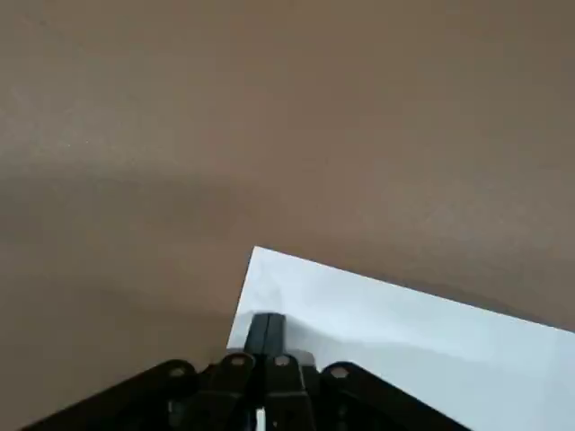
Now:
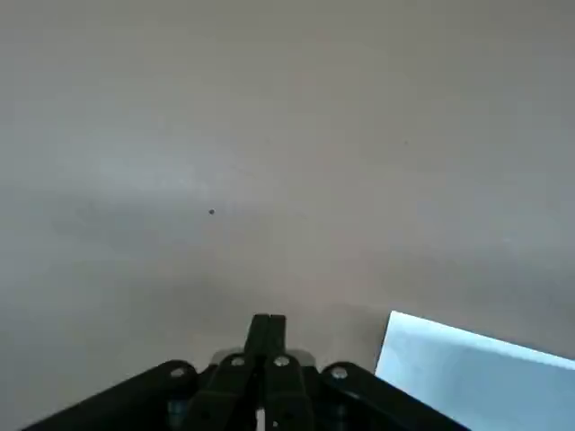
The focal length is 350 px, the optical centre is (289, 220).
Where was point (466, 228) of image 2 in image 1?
[367, 129]
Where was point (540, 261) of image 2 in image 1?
[458, 179]
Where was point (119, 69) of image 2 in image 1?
out of view
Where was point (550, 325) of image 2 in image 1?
[464, 265]
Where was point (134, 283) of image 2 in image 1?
out of view
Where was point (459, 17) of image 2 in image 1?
out of view
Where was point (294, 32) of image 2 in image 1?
out of view
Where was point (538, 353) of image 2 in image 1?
[448, 302]
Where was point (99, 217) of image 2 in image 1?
out of view
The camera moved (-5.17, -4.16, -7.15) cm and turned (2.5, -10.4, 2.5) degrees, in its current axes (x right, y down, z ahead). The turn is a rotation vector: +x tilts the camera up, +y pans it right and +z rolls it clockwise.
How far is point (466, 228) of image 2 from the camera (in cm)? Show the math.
Same point in image 1: (367, 129)
Lens distortion: small
Without the rotation = (367, 129) rotated by (-2.5, 10.4, -2.5) degrees = (432, 135)
Parallax in y = 135 - 228 = -93 px
Pixels from centre = 135 - 220 = -85 px
Depth = (focal length × move down - pixels from centre × move ahead) / parallax = (350 × (-4.16) - (-85) × (-7.15)) / (-93) = (-1456 - 607.75) / (-93) = -2063.75 / (-93) = 22.2 cm
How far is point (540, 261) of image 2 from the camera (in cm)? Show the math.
Same point in image 1: (458, 179)
Lens distortion: small
Without the rotation = (458, 179) rotated by (-2.5, 10.4, -2.5) degrees = (542, 181)
Parallax in y = 181 - 261 = -80 px
Pixels from centre = 181 - 220 = -39 px
Depth = (focal length × move down - pixels from centre × move ahead) / parallax = (350 × (-4.16) - (-39) × (-7.15)) / (-80) = (-1456 - 278.85) / (-80) = -1734.85 / (-80) = 21.7 cm
